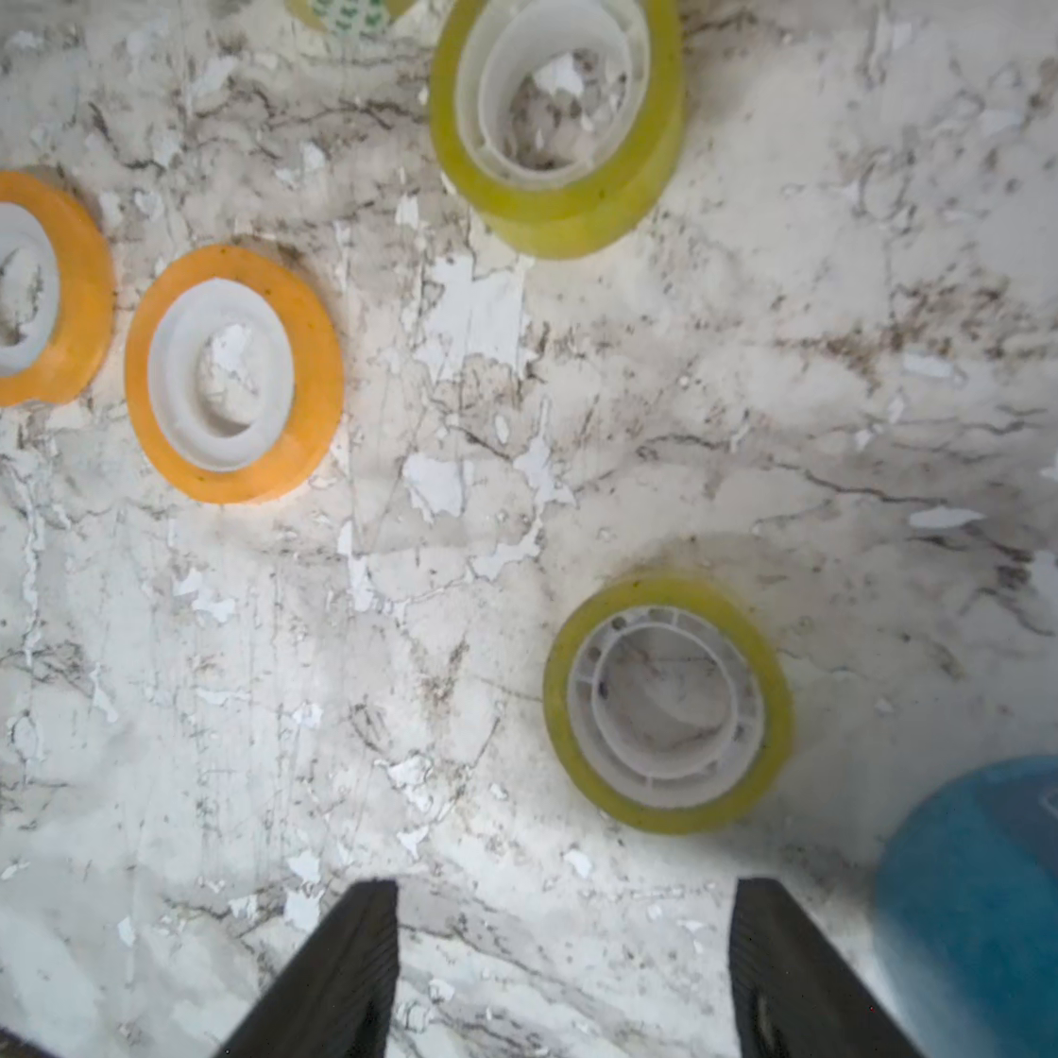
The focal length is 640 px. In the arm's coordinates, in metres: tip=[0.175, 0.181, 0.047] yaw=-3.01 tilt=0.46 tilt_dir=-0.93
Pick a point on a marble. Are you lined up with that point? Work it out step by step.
Marble: at (997, 371)
Spot straight below the gripper: (596, 797)
Gap right in the picture ≈ 0.071 m
Gap up in the picture ≈ 0.082 m
Picture right, in the arm's axes = (cos(yaw), sin(yaw)) = (cos(-3.01), sin(-3.01)) = (-0.991, -0.131)
Picture up, in the arm's axes = (-sin(yaw), cos(yaw)) = (0.131, -0.991)
Move = gap right × picture right + gap up × picture up = 0.071 × (-0.991, -0.131) + 0.082 × (0.131, -0.991) = (-0.060, -0.091) m
Target = tip + move = (0.175, 0.181) + (-0.060, -0.091) = (0.115, 0.090) m
Length of the move = √((-0.060)² + (-0.091)²) = 0.109 m
Lined up (within 0.02 m)? 0.109 ≥ 0.02, so no
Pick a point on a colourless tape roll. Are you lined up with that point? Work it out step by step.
Colourless tape roll: at (663, 691)
Spot straight below the gripper: (596, 797)
Gap right in the picture ≈ 0.013 m
Gap up in the picture ≈ 0.023 m
Picture right, in the arm's axes = (cos(yaw), sin(yaw)) = (cos(-3.01), sin(-3.01)) = (-0.991, -0.131)
Picture up, in the arm's axes = (-sin(yaw), cos(yaw)) = (0.131, -0.991)
Move = gap right × picture right + gap up × picture up = 0.013 × (-0.991, -0.131) + 0.023 × (0.131, -0.991) = (-0.010, -0.024) m
Target = tip + move = (0.175, 0.181) + (-0.010, -0.024) = (0.165, 0.157) m
Length of the move = √((-0.010)² + (-0.024)²) = 0.026 m
Lined up (within 0.02 m)? 0.026 ≥ 0.02, so no
